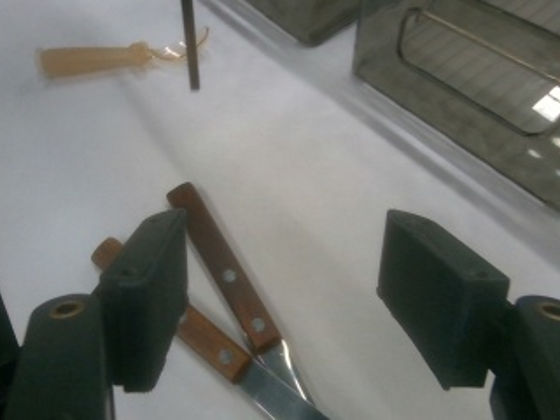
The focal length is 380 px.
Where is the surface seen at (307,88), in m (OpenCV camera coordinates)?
(0.017, -0.079, 0.250)

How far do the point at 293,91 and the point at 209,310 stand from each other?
0.149 m

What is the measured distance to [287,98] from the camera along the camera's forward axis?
0.810 ft

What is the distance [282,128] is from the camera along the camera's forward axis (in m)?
0.235

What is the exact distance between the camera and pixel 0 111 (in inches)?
10.10

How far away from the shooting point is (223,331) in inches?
6.92

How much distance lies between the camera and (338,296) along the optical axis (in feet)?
0.597

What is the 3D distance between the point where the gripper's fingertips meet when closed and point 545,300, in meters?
0.063

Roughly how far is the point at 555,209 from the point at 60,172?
0.274 metres

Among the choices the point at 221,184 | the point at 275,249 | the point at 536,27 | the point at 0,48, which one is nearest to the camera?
the point at 536,27

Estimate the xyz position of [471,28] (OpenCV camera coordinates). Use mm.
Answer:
(82, -78, 169)

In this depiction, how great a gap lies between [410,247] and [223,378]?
0.113 meters

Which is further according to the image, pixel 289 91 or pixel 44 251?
pixel 289 91

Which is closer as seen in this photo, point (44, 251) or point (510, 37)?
point (510, 37)

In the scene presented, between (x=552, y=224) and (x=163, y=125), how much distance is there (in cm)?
22.1

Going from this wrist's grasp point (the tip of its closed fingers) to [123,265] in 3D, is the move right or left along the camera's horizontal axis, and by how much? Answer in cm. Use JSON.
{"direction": "left", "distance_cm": 3.1}

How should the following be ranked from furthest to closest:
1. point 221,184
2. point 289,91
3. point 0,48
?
point 0,48 > point 289,91 > point 221,184

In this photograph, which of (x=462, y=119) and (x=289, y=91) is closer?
(x=462, y=119)

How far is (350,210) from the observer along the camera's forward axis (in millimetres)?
204

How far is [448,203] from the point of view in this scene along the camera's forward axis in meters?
0.203

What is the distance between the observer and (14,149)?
238 mm

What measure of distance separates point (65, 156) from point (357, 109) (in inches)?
7.36

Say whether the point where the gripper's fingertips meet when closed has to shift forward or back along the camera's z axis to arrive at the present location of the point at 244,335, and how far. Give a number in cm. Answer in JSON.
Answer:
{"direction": "forward", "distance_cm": 6.2}

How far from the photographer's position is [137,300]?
0.067m

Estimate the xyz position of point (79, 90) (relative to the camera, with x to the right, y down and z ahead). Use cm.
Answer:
(-14.4, -8.6, 26.2)

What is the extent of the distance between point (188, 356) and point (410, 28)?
19.1cm

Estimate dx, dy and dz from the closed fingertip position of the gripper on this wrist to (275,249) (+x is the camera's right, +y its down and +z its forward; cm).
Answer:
(-0.2, 1.4, 8.2)
